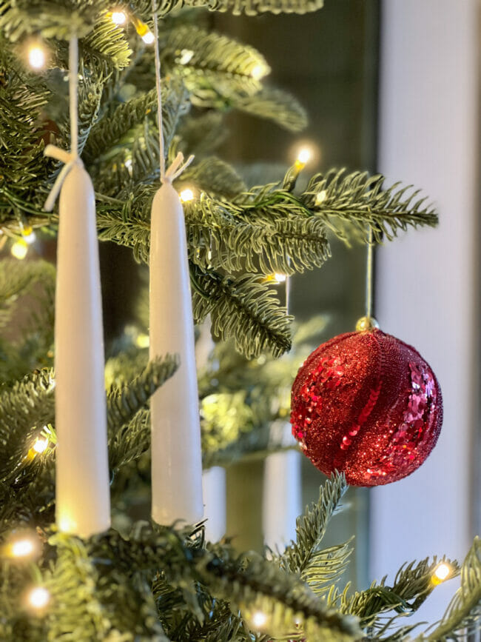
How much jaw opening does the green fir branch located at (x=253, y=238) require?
0.04 m

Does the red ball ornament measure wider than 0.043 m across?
yes

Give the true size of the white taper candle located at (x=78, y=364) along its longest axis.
0.16 m

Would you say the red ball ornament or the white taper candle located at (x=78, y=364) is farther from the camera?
the red ball ornament

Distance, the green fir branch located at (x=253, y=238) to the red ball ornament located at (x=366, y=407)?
0.11 m

